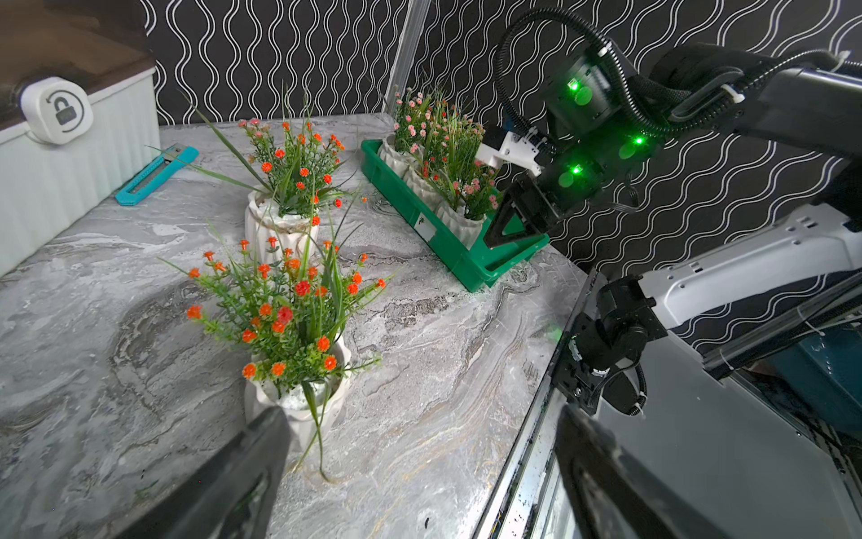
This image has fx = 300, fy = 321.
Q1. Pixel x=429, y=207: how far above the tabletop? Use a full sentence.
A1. Relative to the tabletop, the height of pixel x=429, y=207 is 48 mm.

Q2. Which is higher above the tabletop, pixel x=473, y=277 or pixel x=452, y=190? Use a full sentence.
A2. Of pixel x=473, y=277 and pixel x=452, y=190, pixel x=452, y=190 is higher.

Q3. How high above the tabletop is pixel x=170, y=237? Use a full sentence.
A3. Pixel x=170, y=237 is 0 mm above the tabletop.

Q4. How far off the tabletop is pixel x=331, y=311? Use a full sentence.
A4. Measured up from the tabletop, pixel x=331, y=311 is at 148 mm.

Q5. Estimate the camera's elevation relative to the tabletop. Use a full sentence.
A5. The camera is 342 mm above the tabletop.

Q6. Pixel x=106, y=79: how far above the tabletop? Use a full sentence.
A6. Measured up from the tabletop, pixel x=106, y=79 is at 136 mm.

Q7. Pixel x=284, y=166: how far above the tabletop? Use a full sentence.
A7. Pixel x=284, y=166 is 133 mm above the tabletop.

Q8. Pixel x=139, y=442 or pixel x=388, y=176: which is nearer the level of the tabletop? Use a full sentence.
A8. The one that's lower is pixel x=139, y=442.

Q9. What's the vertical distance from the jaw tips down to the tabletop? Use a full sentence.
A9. To bring its tips level with the tabletop, the hand must descend 248 mm.

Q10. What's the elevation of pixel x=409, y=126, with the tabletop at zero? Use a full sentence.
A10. Pixel x=409, y=126 is 130 mm above the tabletop.

